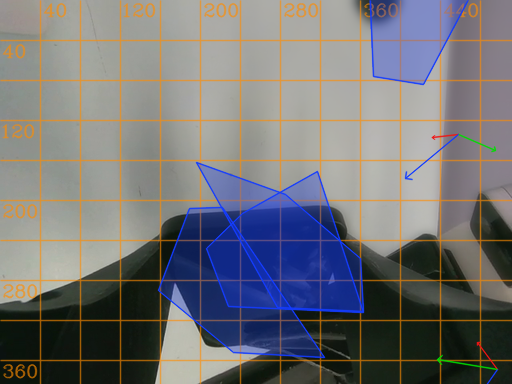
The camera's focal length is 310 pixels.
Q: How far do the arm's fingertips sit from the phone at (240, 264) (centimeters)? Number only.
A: 1.7
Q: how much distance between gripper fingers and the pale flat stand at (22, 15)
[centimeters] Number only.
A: 25.7
